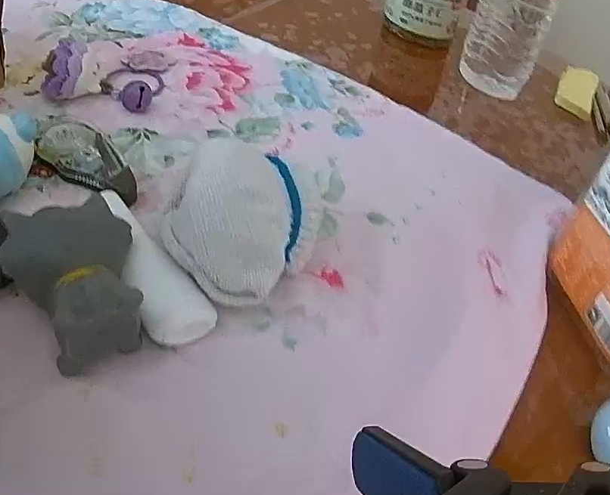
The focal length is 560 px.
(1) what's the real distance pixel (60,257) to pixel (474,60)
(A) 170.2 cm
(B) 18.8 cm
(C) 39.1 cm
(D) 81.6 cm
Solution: (C)
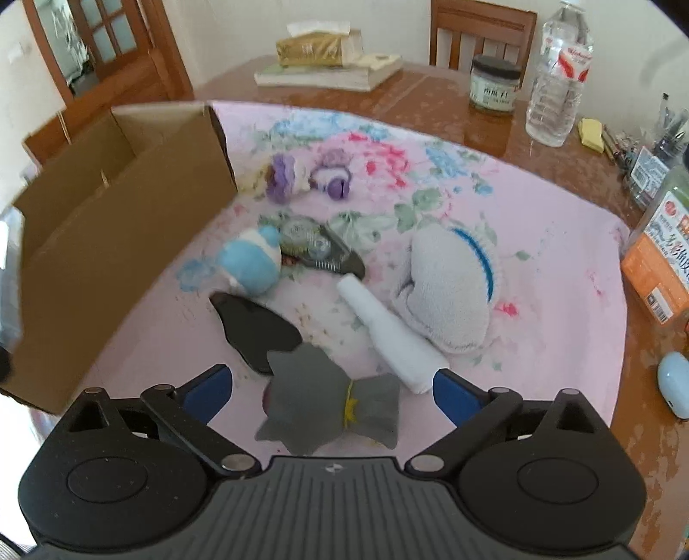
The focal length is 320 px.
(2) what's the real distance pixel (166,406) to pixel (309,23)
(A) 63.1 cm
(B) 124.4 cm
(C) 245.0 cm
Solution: (A)
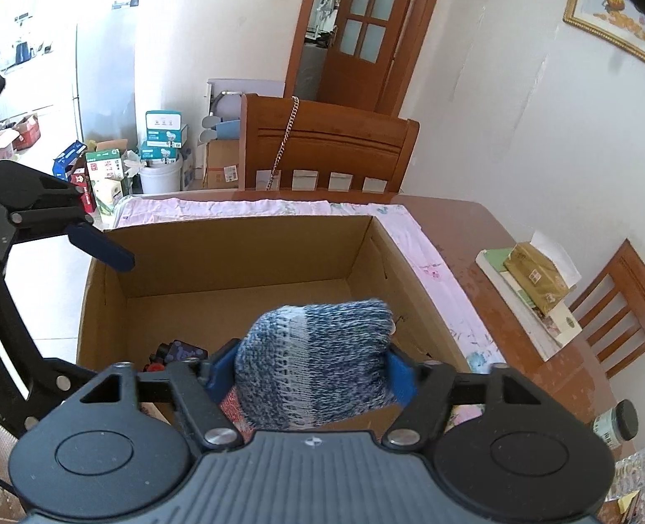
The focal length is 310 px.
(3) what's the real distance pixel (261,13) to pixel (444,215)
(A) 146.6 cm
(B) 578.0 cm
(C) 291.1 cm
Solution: (A)
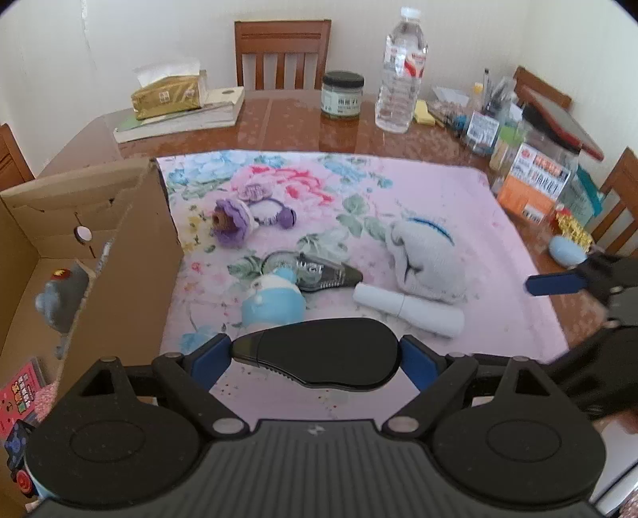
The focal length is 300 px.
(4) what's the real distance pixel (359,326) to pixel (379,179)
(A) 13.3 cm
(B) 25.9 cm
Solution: (B)
